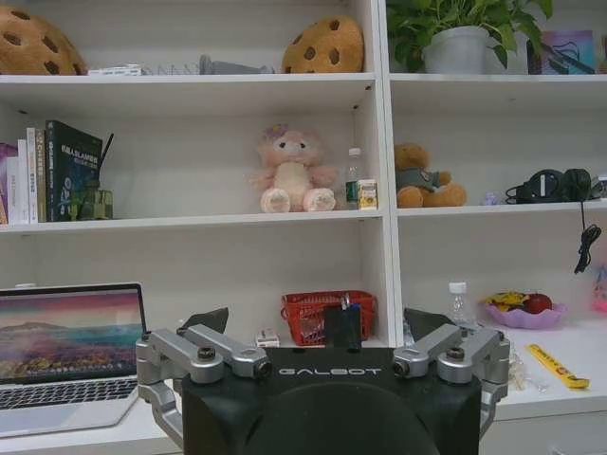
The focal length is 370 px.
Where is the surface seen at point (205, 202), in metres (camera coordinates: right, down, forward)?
(-0.281, -0.084, 1.121)

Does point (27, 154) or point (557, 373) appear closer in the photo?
point (557, 373)

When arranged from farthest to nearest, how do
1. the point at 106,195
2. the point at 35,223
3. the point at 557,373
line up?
the point at 106,195
the point at 35,223
the point at 557,373

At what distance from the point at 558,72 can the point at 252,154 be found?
41.07 inches

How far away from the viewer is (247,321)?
44.18 inches

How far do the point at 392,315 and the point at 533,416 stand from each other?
1.200 ft

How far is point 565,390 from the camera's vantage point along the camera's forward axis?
0.632 meters

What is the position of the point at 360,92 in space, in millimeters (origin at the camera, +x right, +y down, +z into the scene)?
(169, -375, 1008)

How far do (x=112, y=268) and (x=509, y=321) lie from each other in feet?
3.787

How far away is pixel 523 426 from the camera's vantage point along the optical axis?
0.600 meters

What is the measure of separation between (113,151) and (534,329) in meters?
1.310

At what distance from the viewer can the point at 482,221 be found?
1.192 meters

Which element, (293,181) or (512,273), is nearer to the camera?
(293,181)

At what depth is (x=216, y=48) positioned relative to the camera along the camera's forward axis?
1130 mm

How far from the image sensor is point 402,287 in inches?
46.15

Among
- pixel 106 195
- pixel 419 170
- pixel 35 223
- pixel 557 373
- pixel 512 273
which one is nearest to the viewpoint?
pixel 557 373

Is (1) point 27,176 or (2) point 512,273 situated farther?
(2) point 512,273

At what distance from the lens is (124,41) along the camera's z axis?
43.56 inches

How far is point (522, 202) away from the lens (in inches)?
43.29

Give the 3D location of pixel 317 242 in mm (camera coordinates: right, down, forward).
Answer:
(57, 37, 1149)

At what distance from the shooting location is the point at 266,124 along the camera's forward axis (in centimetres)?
114.3

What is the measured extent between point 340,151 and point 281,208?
13.75 inches

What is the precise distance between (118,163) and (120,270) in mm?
319
